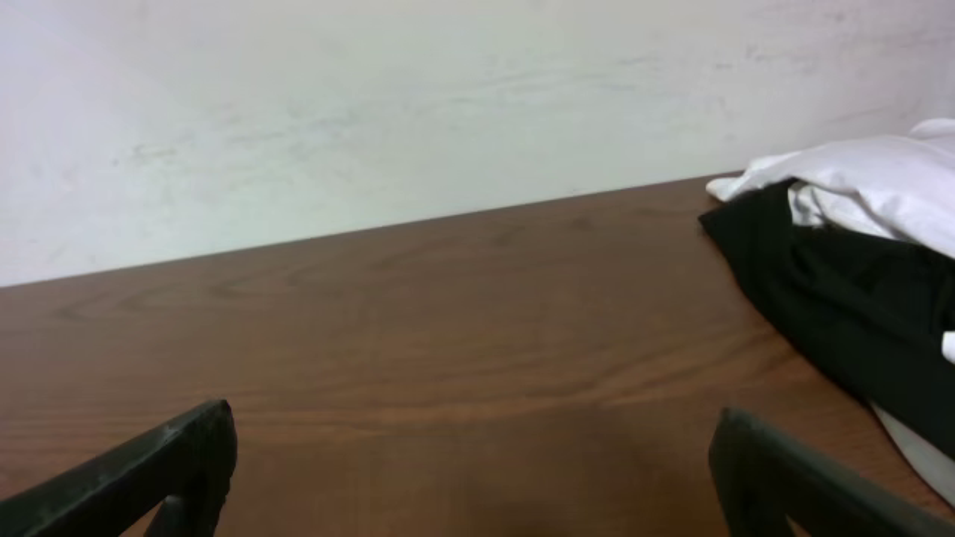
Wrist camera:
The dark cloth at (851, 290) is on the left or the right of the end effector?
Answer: Right
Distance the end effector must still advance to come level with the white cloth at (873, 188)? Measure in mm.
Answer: 260 millimeters
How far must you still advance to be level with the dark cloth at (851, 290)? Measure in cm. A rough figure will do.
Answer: 20 centimeters
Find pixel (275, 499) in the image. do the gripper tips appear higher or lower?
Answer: Higher
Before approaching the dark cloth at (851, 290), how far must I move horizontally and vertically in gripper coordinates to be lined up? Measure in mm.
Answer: 237 millimeters right, then 68 millimeters down
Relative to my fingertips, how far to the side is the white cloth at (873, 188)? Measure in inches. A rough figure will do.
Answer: 11 inches right
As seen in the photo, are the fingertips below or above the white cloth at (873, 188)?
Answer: Below
